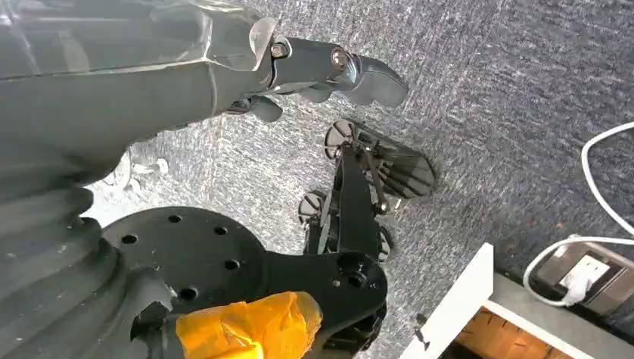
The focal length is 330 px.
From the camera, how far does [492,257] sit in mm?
562

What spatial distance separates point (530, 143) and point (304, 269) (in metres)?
0.460

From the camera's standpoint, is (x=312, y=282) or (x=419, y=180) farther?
(x=419, y=180)

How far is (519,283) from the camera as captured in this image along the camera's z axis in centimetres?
60.1

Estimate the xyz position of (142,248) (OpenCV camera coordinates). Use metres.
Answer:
(-0.108, 0.042, 0.200)

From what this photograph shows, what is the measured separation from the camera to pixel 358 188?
461 millimetres

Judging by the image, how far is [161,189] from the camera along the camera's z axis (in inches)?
42.78

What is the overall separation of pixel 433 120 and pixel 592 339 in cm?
43.8

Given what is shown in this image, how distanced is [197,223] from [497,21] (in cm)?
54.0

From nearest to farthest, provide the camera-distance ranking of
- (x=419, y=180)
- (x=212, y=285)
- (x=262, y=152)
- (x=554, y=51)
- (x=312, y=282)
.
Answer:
(x=212, y=285) < (x=312, y=282) < (x=554, y=51) < (x=419, y=180) < (x=262, y=152)

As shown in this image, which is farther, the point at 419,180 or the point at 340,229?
the point at 419,180

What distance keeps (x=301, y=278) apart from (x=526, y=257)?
503mm

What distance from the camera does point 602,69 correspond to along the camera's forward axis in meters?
0.460

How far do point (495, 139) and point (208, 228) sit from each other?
51.4 cm

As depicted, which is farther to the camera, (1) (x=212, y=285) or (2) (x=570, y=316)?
(2) (x=570, y=316)

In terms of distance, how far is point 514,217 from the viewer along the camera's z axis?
0.575 meters

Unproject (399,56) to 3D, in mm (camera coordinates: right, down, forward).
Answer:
(151, -226, 595)

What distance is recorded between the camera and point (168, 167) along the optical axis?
3.379 feet

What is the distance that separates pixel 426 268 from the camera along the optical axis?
0.693m

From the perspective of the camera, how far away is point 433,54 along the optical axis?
56.5 cm

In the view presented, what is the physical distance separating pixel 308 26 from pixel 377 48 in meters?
0.158

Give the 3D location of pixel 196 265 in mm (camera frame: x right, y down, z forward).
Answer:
(-74, 53, 200)

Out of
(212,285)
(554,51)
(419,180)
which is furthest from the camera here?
(419,180)
